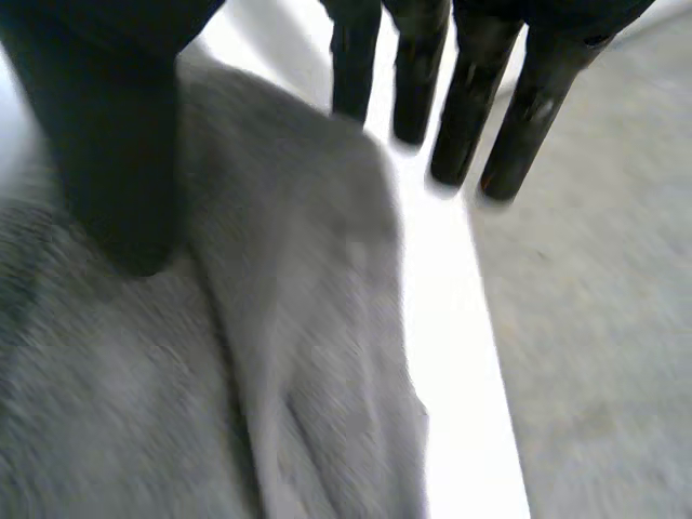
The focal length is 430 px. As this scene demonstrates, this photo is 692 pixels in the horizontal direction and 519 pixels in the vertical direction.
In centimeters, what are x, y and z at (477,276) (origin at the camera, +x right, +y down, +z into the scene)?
(21.7, 3.3, 68.3)

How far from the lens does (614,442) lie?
0.523 meters

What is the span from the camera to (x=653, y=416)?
51.2cm

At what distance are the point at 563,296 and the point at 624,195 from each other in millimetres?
178

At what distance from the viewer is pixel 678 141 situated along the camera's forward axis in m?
0.616

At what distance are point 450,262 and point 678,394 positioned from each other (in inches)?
12.24

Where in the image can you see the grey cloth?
(304, 281)

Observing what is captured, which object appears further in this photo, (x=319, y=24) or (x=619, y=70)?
(x=619, y=70)

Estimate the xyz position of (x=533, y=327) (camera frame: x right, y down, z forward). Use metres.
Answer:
(0.284, 0.105, 0.629)

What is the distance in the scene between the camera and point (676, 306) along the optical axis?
0.541 m

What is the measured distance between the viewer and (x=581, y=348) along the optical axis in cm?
58.2

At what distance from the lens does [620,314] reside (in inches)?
22.54

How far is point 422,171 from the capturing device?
0.571m

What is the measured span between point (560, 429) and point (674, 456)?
11.8 cm

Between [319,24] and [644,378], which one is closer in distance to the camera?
[319,24]

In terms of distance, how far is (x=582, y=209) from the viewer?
25.80 inches

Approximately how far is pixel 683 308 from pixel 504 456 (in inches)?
11.69
